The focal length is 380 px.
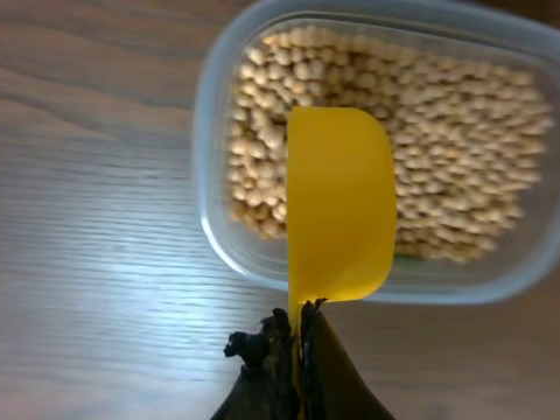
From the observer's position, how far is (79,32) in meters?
0.188

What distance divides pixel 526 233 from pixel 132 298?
22.4 centimetres

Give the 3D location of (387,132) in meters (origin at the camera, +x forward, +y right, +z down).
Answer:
(0.172, 0.049, -0.035)

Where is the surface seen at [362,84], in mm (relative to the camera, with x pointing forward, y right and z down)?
(158, 35, -53)

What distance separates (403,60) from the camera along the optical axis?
15.5 centimetres

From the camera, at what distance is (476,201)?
0.178 m

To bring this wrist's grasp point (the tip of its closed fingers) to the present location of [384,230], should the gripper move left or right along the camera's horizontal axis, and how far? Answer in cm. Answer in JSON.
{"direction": "right", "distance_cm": 2.9}

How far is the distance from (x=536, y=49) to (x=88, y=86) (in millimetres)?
205

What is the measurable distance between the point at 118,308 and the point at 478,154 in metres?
0.227

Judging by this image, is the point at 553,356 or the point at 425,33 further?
the point at 553,356

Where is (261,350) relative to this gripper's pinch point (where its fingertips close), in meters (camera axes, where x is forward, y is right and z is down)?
(-0.017, -0.005, -0.005)

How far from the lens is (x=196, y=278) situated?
0.788 ft

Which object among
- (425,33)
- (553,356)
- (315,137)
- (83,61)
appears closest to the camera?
(315,137)

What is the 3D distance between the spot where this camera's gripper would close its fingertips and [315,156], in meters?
0.053

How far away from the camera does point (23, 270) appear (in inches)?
9.08

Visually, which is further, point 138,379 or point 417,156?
point 138,379

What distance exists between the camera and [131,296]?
0.793 ft

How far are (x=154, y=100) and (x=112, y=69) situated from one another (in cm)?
2.5

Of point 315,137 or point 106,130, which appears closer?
point 315,137

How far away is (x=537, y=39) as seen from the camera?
13.8cm

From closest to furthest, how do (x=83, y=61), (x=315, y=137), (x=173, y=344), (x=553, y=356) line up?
(x=315, y=137), (x=83, y=61), (x=173, y=344), (x=553, y=356)

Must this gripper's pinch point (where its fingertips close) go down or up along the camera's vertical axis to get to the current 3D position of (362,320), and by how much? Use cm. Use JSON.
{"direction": "down", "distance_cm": 4.1}

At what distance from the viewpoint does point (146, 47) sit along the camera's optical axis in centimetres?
19.2

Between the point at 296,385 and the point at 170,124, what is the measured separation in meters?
0.172

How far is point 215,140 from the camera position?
0.142 meters

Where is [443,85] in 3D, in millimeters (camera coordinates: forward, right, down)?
(165, 72, -55)

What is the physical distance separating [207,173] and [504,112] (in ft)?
0.433
